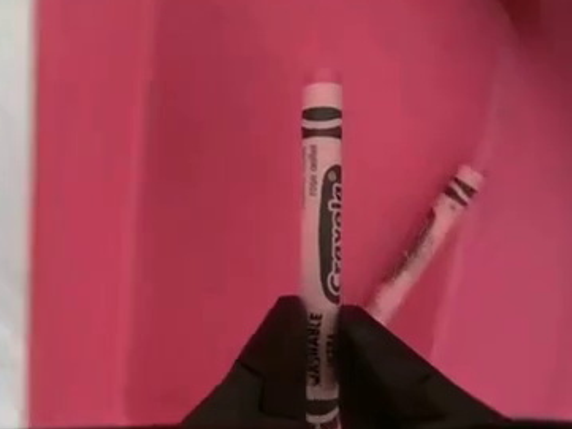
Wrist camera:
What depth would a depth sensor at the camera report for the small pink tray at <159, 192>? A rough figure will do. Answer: Close to 17 cm.
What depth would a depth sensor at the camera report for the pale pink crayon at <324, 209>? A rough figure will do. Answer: Close to 10 cm.
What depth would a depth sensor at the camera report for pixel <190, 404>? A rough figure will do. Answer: Close to 18 cm.
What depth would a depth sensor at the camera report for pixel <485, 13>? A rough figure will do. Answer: Close to 16 cm.
